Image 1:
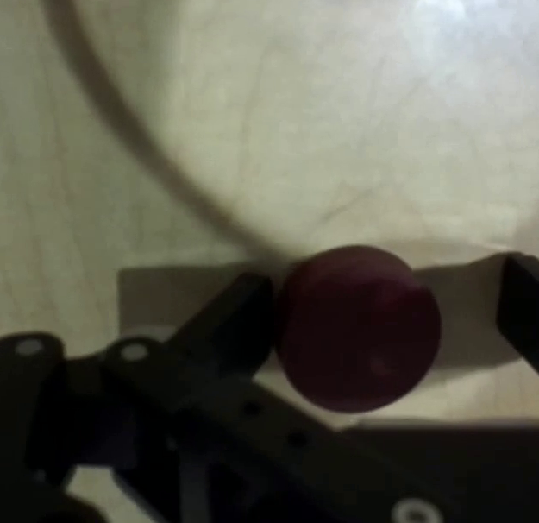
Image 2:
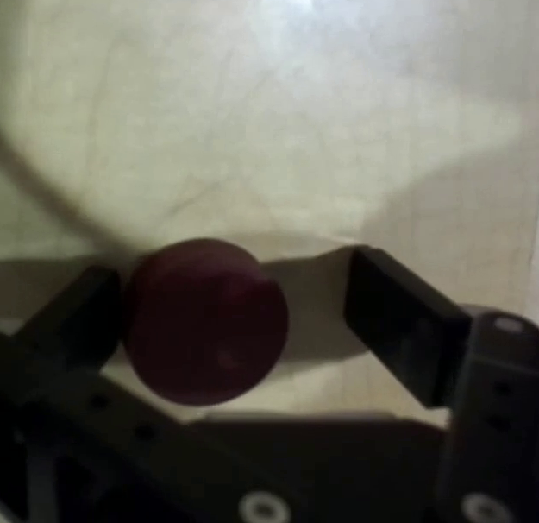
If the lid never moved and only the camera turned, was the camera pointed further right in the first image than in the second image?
No.
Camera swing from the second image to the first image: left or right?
Left.
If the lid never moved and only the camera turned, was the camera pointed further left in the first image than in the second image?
Yes.
